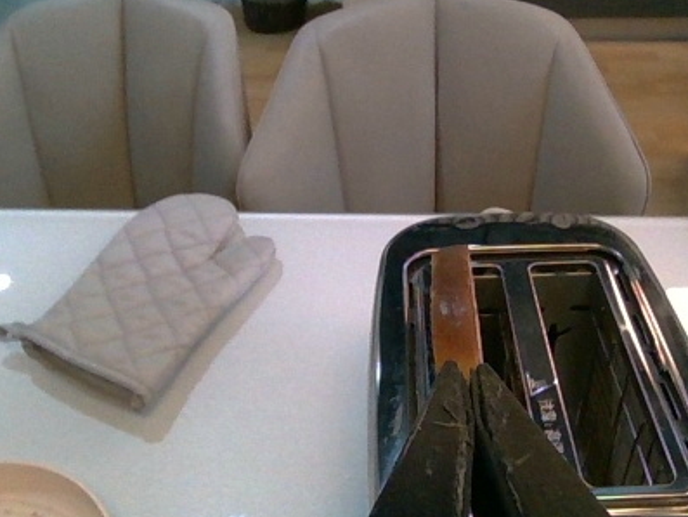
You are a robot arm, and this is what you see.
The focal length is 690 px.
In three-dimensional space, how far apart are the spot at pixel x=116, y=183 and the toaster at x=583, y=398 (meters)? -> Estimated: 0.815 m.
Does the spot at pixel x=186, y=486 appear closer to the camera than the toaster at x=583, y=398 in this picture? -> No
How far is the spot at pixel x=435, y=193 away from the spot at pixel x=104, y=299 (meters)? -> I'd say 0.453 m.
